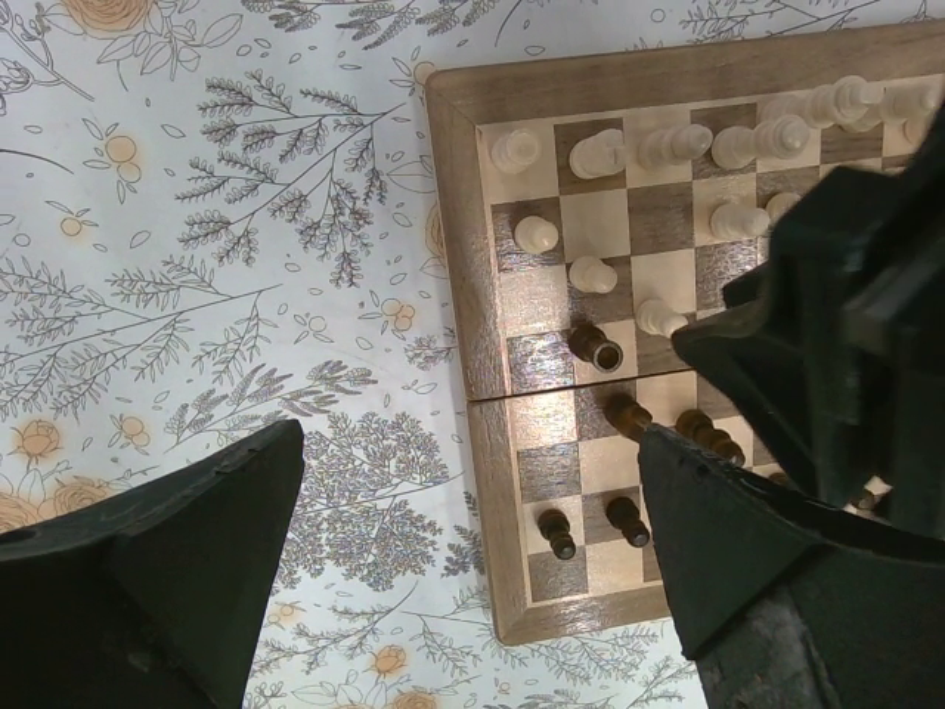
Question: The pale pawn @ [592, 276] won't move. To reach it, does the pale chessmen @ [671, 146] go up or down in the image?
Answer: down

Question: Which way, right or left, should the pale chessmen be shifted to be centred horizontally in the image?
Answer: left

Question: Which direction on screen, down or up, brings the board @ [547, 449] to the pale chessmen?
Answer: up

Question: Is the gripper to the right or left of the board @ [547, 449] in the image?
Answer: left

